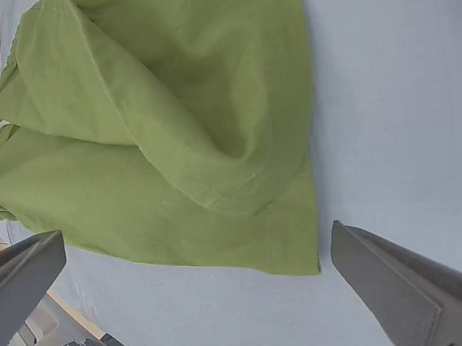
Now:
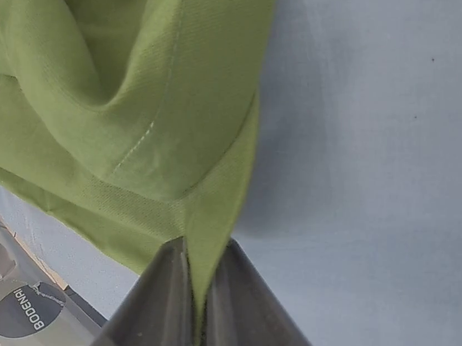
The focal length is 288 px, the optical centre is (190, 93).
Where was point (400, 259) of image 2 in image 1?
[360, 337]
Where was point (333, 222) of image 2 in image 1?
[325, 317]
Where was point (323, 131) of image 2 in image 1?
[321, 273]
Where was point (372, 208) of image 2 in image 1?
[346, 312]
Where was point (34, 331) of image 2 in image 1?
out of view
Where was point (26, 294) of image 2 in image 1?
out of view
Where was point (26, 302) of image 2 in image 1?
out of view
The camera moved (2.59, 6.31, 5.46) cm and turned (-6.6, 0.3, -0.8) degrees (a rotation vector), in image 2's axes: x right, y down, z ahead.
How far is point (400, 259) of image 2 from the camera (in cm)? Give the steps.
In image 1: (360, 337)
Lens distortion: too large to triangulate
Depth by eye ≈ 5.7 cm
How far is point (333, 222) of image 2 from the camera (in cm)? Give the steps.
In image 1: (325, 317)
Lens distortion: too large to triangulate
Depth by eye ≈ 7.0 cm
